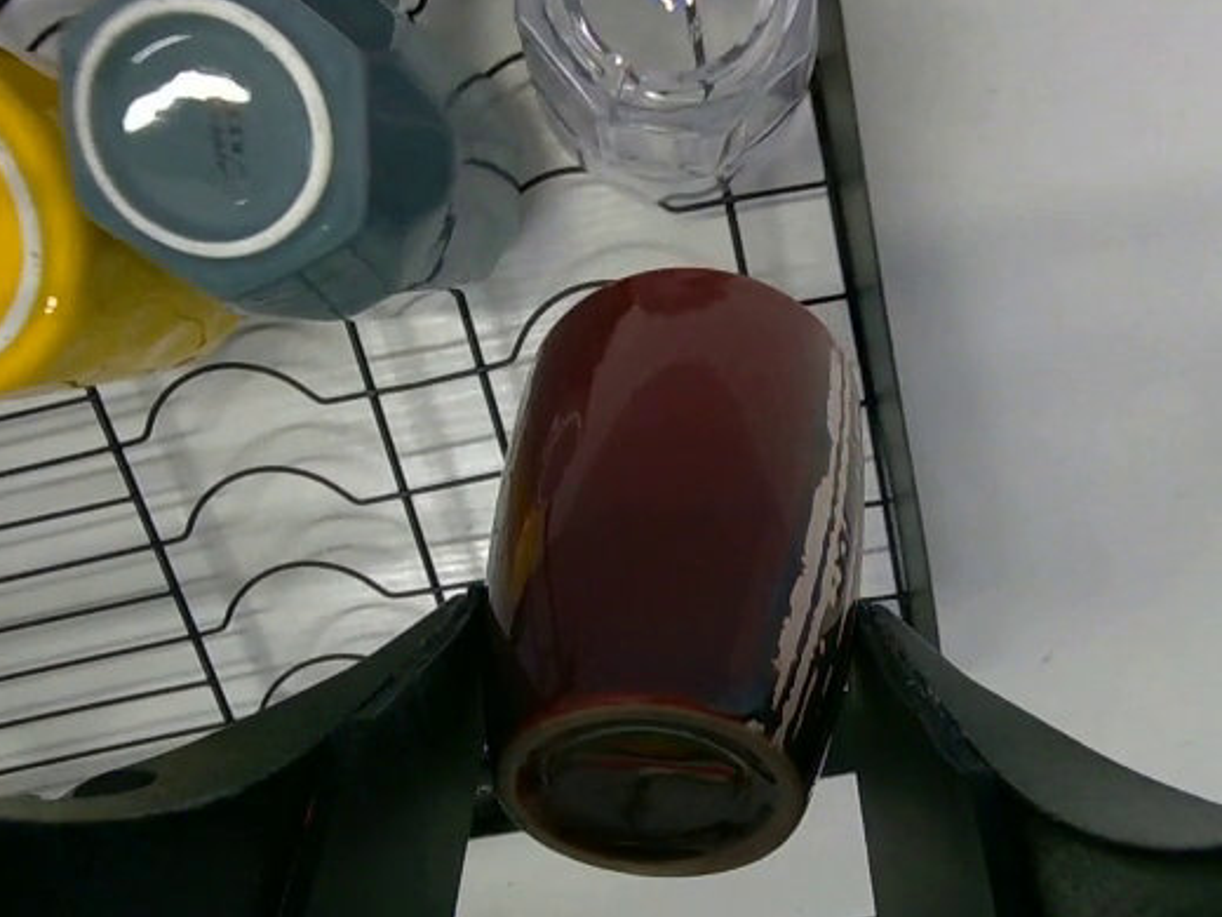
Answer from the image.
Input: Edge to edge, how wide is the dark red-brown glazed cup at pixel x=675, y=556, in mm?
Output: Approx. 52 millimeters.
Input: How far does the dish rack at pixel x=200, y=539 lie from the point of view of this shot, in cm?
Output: Approx. 33.7 centimeters.
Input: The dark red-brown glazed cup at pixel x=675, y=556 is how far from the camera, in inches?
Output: Approx. 4.7 inches.
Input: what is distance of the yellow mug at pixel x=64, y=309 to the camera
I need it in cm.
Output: Approx. 20.7 centimeters.
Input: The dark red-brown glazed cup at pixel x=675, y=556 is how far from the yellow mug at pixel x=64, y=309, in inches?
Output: Approx. 6.9 inches.
